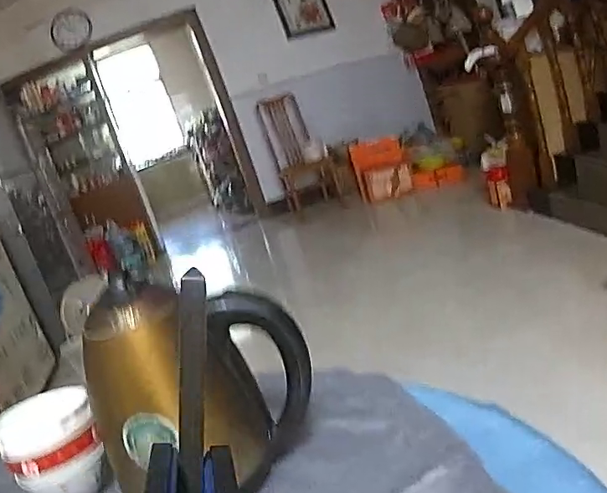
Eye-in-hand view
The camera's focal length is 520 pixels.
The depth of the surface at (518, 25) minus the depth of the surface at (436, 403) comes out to 2.13 m.
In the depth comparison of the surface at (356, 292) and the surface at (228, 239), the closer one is the surface at (356, 292).
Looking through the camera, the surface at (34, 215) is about 2.86 m away.
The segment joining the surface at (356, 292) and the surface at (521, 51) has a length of 1.70 m.
